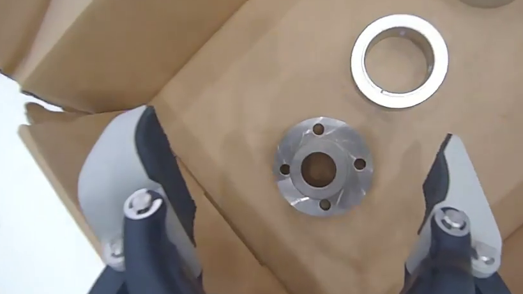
(1) Does the flanged disc seen at 321,172 measure less than 3 cm from side to side?
Solution: nope
